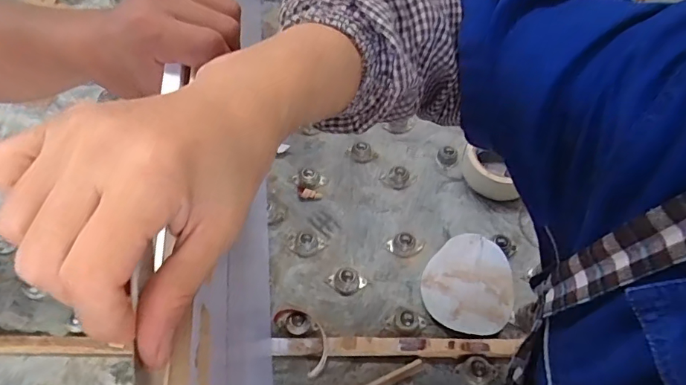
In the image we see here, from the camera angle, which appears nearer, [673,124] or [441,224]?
[673,124]

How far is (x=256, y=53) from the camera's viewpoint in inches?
9.33

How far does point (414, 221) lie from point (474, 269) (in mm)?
99

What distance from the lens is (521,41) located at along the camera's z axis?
0.960 feet

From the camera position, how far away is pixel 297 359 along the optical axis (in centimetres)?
51.4

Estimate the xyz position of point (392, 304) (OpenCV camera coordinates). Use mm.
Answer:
(56, 128, 547)

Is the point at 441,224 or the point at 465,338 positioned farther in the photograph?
the point at 441,224

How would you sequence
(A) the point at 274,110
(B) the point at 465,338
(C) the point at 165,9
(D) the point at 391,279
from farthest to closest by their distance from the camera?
(D) the point at 391,279, (B) the point at 465,338, (C) the point at 165,9, (A) the point at 274,110

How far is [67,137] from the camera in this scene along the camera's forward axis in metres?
0.167

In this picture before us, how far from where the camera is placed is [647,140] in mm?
239

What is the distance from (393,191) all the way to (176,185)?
0.486 meters

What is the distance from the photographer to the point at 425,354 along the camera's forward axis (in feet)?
1.659

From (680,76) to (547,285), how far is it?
0.539 ft

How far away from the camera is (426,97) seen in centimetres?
34.7

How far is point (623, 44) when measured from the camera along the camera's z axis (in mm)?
252

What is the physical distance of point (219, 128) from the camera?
193 mm

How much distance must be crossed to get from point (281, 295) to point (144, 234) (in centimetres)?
40.8

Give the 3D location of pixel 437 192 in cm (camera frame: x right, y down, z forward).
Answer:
(12.4, 0.0, 63.3)

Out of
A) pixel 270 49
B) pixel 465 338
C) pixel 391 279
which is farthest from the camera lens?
pixel 391 279

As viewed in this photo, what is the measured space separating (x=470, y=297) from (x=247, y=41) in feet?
1.870

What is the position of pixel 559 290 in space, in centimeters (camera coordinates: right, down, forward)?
(14.5, 6.6, 32.1)

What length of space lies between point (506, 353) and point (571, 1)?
36.2 cm

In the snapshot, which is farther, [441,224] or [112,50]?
[441,224]
